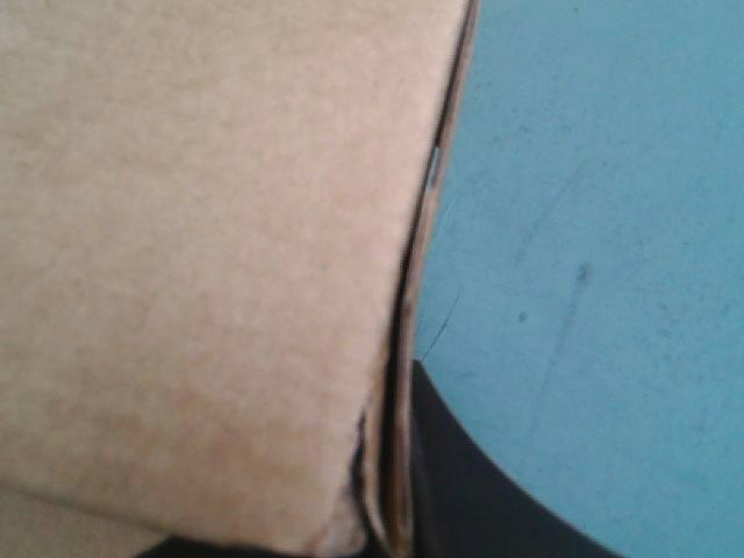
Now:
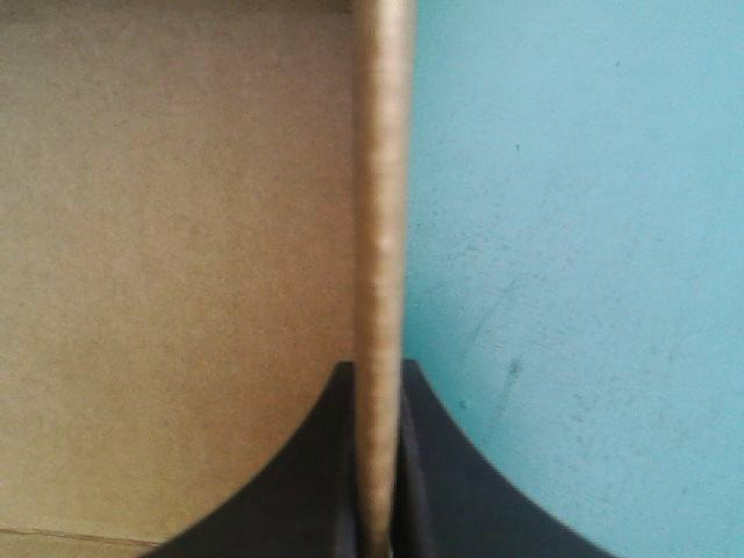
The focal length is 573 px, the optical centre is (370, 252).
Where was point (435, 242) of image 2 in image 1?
[480, 121]
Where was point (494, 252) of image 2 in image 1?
[554, 135]
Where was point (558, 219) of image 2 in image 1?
[630, 96]
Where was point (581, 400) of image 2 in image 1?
[667, 310]
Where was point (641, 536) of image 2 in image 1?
out of view
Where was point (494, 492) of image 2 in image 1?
on the gripper
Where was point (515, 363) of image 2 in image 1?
[584, 267]
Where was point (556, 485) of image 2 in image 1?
[641, 413]
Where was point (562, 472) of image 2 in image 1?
[647, 397]
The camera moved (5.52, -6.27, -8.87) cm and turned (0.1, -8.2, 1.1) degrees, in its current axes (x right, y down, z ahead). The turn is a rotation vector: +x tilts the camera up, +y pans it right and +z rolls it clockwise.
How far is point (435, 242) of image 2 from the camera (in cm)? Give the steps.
Match in image 1: (480, 121)
Lens distortion: small
Corrected for the turn = (480, 121) rotated by (-0.1, 8.2, -1.1) degrees = (565, 114)
Parallax in x = 565 - 435 = 130 px
Pixels from centre = 565 - 370 = 195 px
Depth = (focal length * move right - pixels from centre * move ahead) / parallax = (573 * 5.52 - 195 * (-8.87)) / 130 = (3162.96 - (-1729.65)) / 130 = 4892.61 / 130 = 37.6 cm
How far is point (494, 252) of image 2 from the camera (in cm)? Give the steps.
Match in image 1: (554, 135)
Lens distortion: small
Corrected for the turn = (554, 135) rotated by (-0.1, 8.2, -1.1) degrees = (647, 125)
Parallax in x = 647 - 494 = 153 px
Pixels from centre = 647 - 370 = 277 px
Depth = (focal length * move right - pixels from centre * move ahead) / parallax = (573 * 5.52 - 277 * (-8.87)) / 153 = (3162.96 - (-2456.99)) / 153 = 5619.95 / 153 = 36.7 cm
